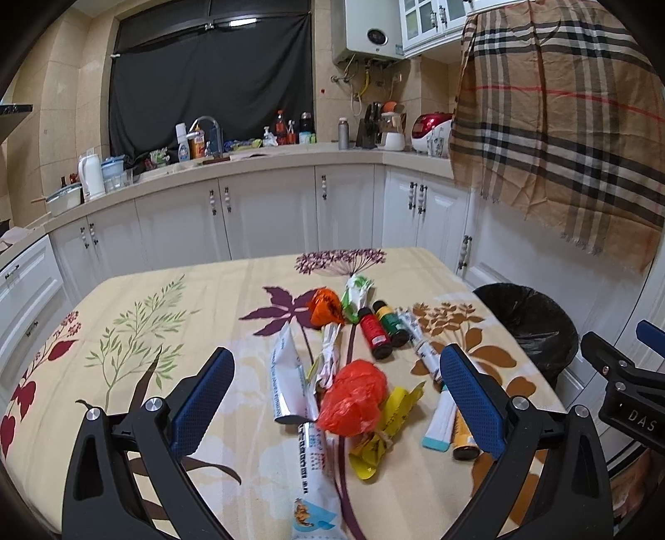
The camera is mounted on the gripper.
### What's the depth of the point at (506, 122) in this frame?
roughly 42.6 centimeters

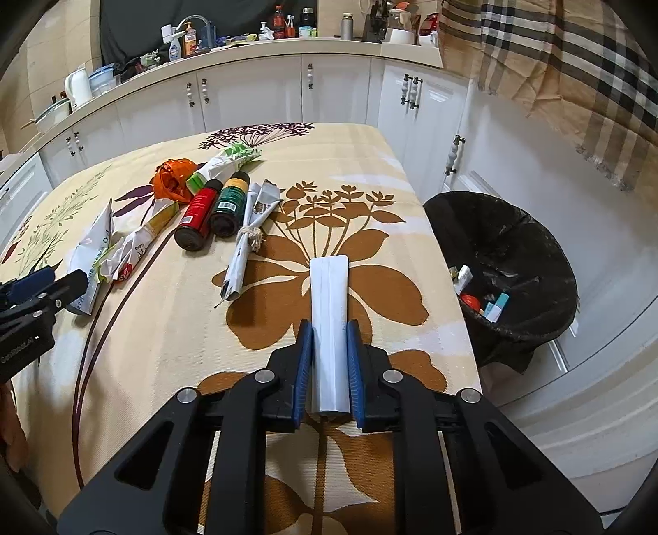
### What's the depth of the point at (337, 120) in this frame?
roughly 101.4 centimeters

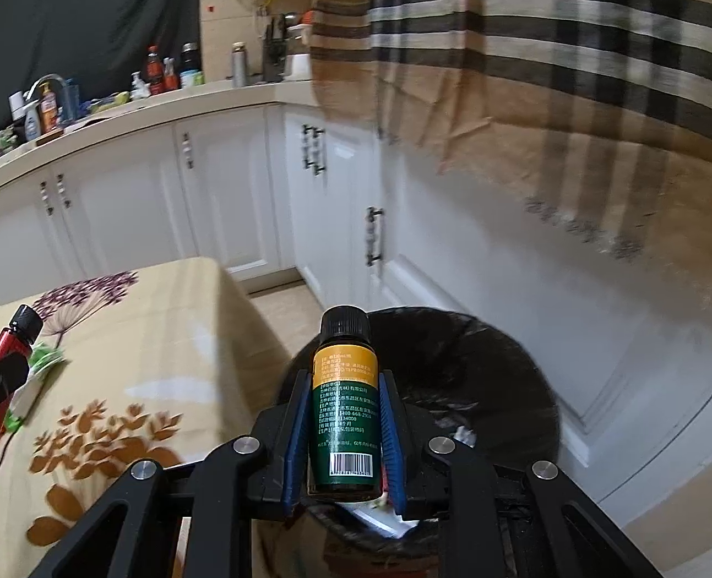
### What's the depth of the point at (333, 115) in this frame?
roughly 45.7 centimeters

